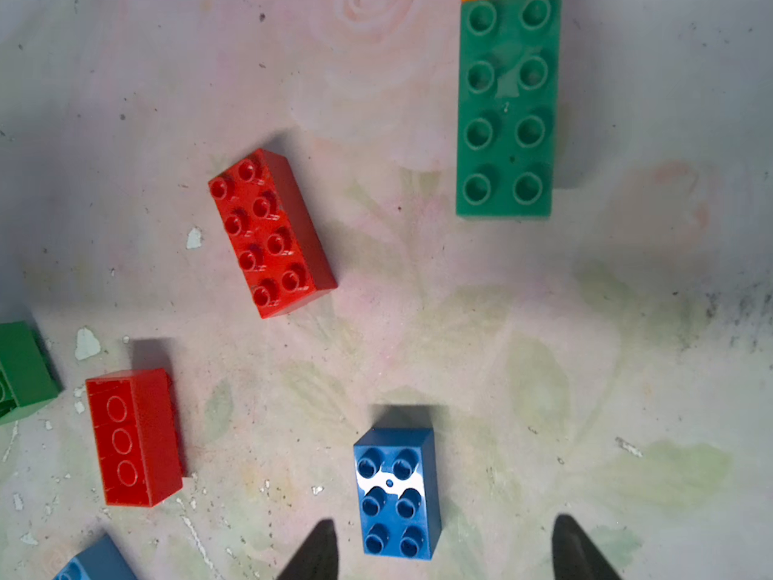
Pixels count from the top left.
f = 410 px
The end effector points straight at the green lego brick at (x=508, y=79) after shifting two centimetres to the right and nine centimetres up.
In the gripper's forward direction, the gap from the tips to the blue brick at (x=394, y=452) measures seven centimetres.
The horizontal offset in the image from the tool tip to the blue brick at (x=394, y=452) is two centimetres to the left.
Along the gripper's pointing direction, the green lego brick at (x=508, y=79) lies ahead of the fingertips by eight centimetres.
